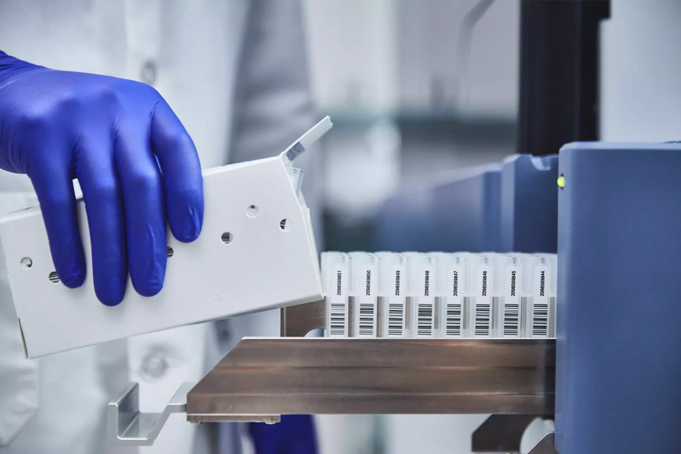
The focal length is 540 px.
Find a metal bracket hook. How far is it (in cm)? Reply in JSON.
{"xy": [138, 420], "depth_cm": 30.4}
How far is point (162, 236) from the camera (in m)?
0.257
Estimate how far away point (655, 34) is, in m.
0.425
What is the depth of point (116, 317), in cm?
25.6
